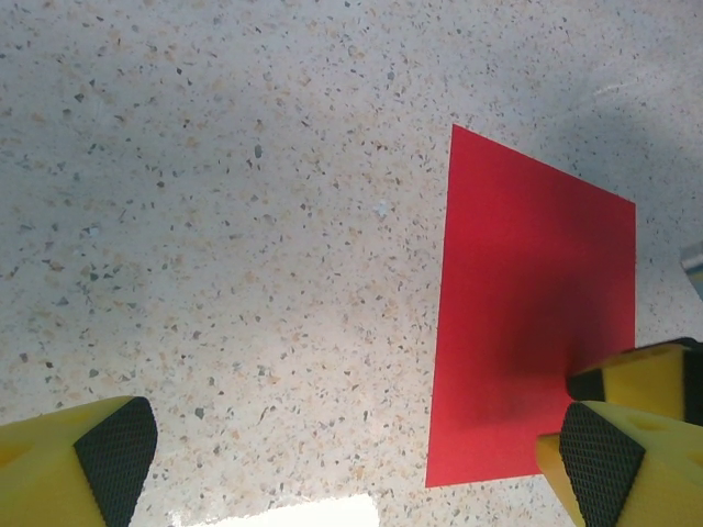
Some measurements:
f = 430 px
### Does point (189, 354) appear closer to the camera than point (316, 303) in this picture? True or false?
true

### Point (246, 64) closer than point (489, 202)? True or false?
true

### I'd like the distance from the camera to point (21, 36). Reply in plain English.
I'd estimate 0.140m.

